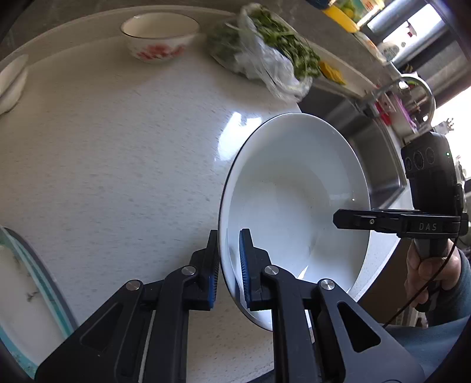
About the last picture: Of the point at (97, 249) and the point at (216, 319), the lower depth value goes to the point at (97, 249).
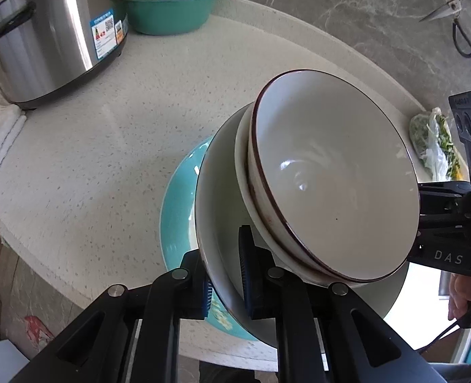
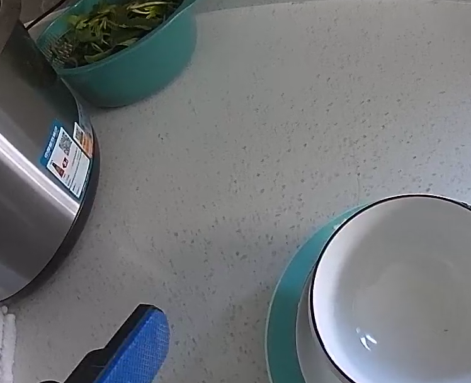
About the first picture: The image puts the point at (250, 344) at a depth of 15 cm.
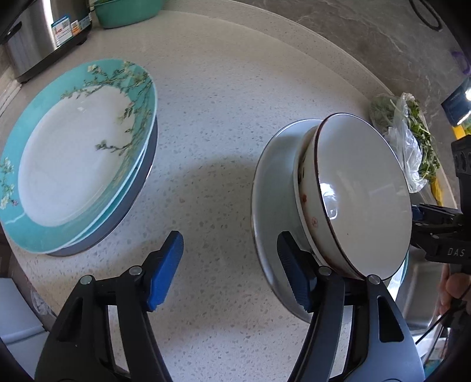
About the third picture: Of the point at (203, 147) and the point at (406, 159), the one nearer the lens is the point at (406, 159).
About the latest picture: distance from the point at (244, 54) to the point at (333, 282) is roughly 33 cm
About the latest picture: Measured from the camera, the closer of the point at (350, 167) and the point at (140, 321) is the point at (140, 321).
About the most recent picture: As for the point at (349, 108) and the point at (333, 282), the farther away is the point at (349, 108).
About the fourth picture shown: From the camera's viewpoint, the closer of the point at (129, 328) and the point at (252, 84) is the point at (129, 328).
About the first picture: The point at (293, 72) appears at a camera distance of 22 cm.
